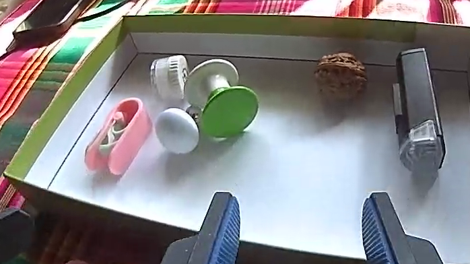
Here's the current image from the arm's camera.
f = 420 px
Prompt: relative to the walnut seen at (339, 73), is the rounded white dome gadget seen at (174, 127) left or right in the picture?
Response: left

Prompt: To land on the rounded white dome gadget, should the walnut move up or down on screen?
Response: down

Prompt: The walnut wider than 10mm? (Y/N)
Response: Y.

